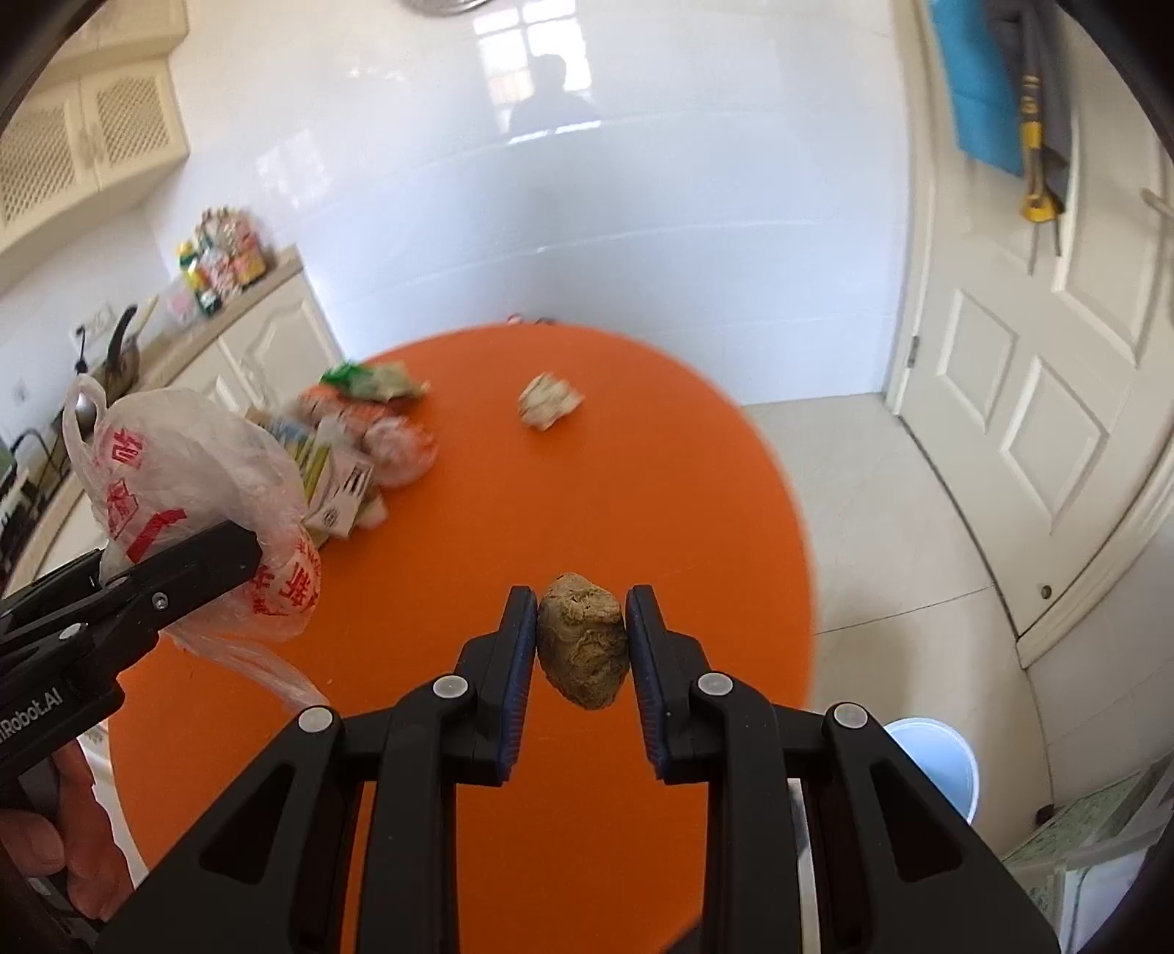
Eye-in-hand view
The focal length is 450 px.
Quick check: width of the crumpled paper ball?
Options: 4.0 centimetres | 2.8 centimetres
4.0 centimetres
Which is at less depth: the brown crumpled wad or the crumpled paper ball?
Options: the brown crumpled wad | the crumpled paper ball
the brown crumpled wad
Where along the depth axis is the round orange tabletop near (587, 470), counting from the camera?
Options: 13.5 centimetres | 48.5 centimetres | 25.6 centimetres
25.6 centimetres
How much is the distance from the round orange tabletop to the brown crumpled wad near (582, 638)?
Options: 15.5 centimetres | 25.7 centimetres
15.5 centimetres
